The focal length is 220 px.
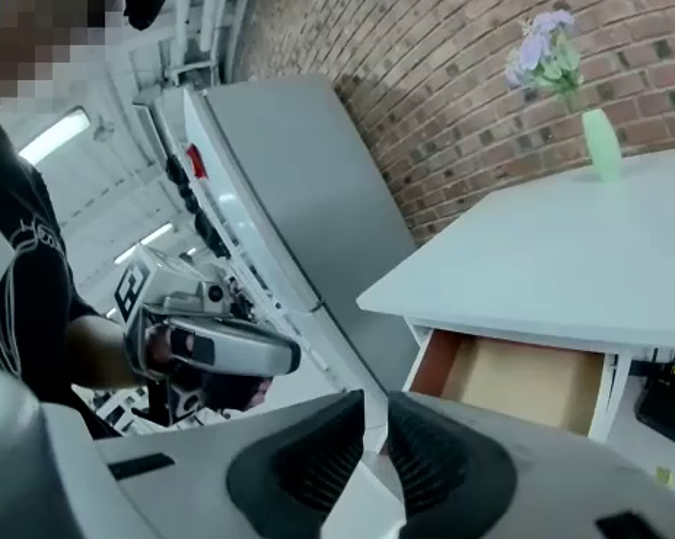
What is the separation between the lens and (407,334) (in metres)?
0.92

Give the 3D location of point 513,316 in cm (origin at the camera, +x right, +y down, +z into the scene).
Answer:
(14.7, 3.9, 14.6)

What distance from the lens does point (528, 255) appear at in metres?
0.21

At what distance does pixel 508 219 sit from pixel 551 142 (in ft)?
1.23

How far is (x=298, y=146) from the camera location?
2.469 ft

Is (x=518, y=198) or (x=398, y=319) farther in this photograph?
(x=398, y=319)

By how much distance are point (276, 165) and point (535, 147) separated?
0.82 metres

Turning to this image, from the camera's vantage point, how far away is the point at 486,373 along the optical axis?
33.1 centimetres

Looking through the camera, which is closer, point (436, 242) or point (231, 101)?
point (436, 242)

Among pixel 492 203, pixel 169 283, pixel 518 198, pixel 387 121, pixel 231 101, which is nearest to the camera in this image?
pixel 169 283

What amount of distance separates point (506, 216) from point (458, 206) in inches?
17.18

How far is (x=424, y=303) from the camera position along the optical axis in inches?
9.93

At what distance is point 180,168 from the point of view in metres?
1.25

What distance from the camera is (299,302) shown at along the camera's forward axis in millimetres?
748

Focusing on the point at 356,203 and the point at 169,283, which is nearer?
the point at 169,283

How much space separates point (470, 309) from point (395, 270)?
0.759 feet

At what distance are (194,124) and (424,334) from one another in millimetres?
963

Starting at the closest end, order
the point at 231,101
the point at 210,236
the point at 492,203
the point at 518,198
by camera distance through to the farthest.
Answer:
the point at 518,198 < the point at 492,203 < the point at 231,101 < the point at 210,236

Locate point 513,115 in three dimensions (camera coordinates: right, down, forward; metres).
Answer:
(0.492, -0.466, 0.445)

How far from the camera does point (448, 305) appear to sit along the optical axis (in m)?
0.22

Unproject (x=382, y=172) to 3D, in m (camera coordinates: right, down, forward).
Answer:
(0.204, -0.462, 0.981)

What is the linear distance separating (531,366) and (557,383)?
56mm

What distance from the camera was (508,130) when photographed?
0.48 m
